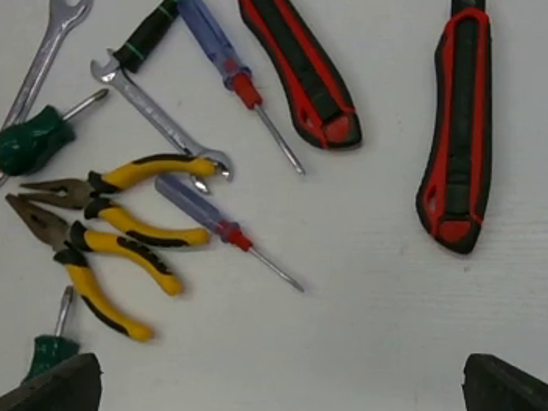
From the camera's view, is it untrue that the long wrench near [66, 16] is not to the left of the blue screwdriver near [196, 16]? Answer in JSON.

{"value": "yes"}

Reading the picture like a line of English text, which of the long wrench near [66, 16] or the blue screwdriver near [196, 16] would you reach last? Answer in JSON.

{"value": "the blue screwdriver"}

